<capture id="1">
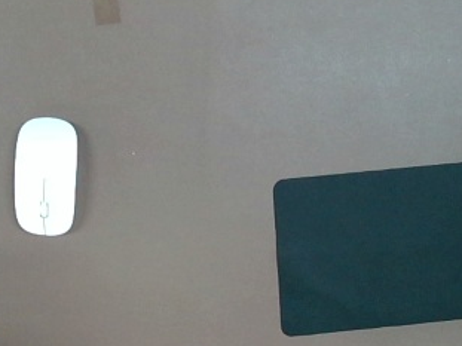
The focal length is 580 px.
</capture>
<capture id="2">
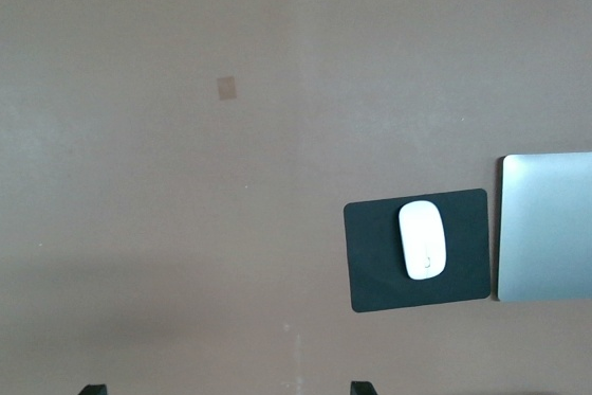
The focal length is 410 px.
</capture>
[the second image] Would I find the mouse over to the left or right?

right

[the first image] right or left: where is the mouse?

left

